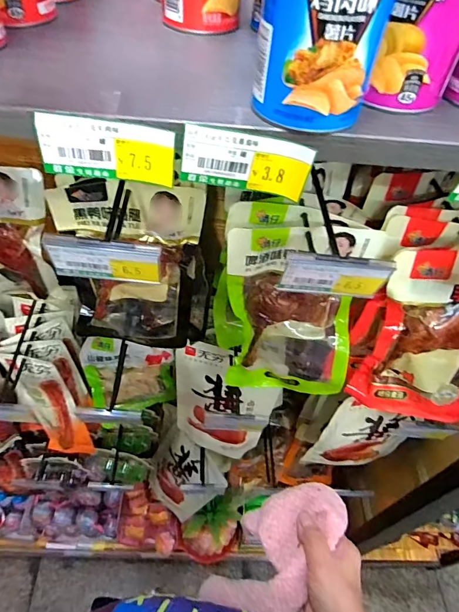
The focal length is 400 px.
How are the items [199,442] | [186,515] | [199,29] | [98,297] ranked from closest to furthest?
[199,29], [98,297], [199,442], [186,515]

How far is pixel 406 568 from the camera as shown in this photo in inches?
44.96

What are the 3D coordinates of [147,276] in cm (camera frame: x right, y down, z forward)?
(-6.4, -2.3, 31.2)

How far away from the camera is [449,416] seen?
499 mm

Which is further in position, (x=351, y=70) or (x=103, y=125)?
(x=103, y=125)

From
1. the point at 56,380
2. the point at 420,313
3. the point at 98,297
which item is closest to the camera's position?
the point at 420,313

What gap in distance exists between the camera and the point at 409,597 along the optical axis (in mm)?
1114

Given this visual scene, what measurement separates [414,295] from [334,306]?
0.082 m

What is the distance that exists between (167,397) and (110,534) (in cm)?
58.6

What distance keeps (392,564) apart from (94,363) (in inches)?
42.94

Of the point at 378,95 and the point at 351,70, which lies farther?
the point at 378,95

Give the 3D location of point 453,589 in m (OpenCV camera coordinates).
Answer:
(0.641, 0.812, 1.138)

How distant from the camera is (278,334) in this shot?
459 millimetres

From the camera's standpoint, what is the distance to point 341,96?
216 millimetres

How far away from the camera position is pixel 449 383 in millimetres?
479

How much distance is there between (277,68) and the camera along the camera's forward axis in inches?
8.35

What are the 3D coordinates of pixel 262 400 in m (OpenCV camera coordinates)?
(0.054, 0.154, 0.650)

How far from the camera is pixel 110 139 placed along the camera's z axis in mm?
237

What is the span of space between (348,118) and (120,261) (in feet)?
0.599

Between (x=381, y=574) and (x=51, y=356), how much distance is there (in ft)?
3.722

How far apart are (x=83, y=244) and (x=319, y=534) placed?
367 millimetres

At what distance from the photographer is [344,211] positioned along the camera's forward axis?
0.419 m

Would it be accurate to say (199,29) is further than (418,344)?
No
